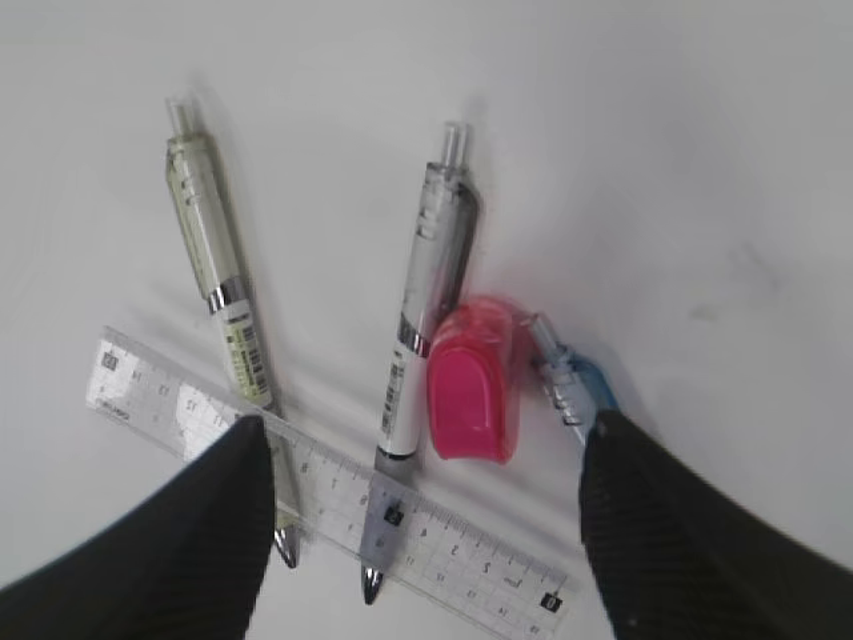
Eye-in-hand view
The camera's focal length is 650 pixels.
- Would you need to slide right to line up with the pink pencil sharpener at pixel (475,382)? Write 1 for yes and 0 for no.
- 1
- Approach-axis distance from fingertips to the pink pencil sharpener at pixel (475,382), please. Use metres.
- About 0.028 m.
